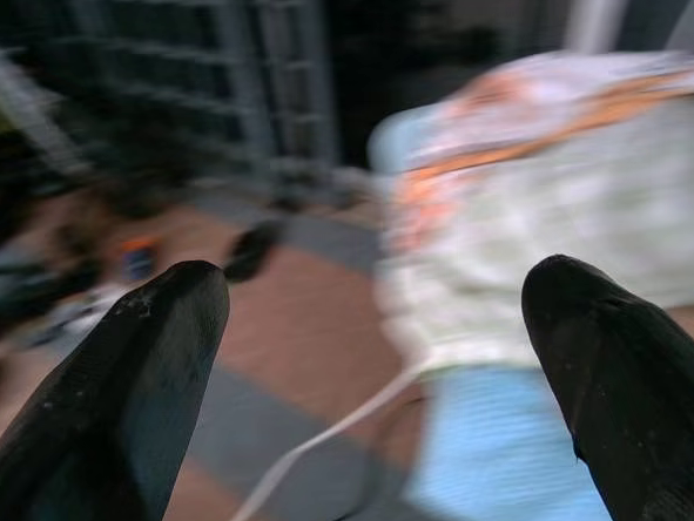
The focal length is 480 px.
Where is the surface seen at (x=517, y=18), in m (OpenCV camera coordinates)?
(0.343, -0.488, 0.942)

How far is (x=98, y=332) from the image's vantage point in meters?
0.07

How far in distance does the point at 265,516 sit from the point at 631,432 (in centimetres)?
90.5

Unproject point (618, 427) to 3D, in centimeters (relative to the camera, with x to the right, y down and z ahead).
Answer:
(4.1, 2.5, 7.0)

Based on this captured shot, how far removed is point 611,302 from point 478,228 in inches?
8.26

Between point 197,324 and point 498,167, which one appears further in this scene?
point 498,167

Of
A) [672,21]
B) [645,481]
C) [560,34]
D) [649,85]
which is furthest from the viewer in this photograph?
[560,34]

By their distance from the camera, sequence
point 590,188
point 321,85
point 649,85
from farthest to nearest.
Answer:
point 321,85 → point 649,85 → point 590,188

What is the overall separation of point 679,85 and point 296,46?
949 millimetres

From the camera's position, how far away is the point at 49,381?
62 mm

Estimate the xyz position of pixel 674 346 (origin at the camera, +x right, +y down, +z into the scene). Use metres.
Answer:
(0.046, 0.012, 0.065)

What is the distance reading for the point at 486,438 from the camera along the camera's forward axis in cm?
26.7

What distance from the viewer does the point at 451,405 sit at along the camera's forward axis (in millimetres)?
281

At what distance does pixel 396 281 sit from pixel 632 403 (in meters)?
0.25

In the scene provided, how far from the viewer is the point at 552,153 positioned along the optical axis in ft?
0.96

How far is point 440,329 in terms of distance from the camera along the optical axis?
28.6 centimetres

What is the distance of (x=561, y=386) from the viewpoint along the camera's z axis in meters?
0.09

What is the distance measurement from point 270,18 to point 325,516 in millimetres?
1058

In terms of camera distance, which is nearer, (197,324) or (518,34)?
(197,324)

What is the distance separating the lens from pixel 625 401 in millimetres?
68

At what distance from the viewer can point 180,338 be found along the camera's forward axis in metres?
0.08

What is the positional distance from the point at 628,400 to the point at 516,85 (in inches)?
14.14

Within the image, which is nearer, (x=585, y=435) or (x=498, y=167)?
(x=585, y=435)
